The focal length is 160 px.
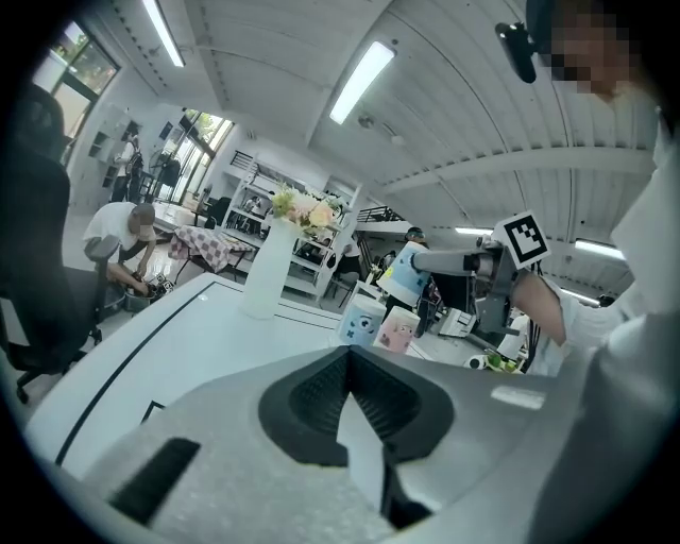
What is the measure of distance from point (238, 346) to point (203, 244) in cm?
158.4

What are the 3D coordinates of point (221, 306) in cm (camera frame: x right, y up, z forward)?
(-28.4, -8.8, 30.8)

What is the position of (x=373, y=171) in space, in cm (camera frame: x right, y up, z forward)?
(58.1, 203.9, 307.0)

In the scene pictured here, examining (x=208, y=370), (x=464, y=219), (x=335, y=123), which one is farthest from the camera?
(x=464, y=219)

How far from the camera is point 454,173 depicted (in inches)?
73.10

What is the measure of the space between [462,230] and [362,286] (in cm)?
234.7

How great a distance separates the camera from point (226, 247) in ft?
4.252

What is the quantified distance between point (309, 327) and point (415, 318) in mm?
278

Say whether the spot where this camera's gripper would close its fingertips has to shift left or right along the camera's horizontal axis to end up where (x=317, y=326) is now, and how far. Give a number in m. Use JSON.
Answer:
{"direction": "left", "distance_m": 0.091}

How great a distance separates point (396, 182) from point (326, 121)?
1774 mm

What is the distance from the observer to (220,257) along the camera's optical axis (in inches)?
49.46

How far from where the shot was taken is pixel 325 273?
128.70 inches

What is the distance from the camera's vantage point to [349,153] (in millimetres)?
2765

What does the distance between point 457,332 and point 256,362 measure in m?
5.895

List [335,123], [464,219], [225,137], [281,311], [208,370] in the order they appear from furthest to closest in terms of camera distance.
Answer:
[225,137] → [464,219] → [335,123] → [281,311] → [208,370]

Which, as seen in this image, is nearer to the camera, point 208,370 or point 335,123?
point 208,370

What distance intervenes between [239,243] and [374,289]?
1.786m

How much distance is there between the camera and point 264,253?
333mm

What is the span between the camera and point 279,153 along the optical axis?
609.9 centimetres

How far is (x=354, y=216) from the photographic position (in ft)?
10.925

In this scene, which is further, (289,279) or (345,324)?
(289,279)

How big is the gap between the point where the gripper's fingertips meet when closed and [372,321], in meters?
0.113

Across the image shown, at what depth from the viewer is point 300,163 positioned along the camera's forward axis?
257.25 inches

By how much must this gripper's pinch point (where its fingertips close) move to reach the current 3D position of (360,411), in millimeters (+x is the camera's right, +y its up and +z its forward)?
(15, -175, 94)

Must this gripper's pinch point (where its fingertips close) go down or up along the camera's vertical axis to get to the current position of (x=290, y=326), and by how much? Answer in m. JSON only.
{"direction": "down", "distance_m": 0.095}

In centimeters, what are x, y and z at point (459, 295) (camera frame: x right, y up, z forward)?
(18.6, -4.6, 23.0)

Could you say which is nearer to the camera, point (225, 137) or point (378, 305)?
point (378, 305)
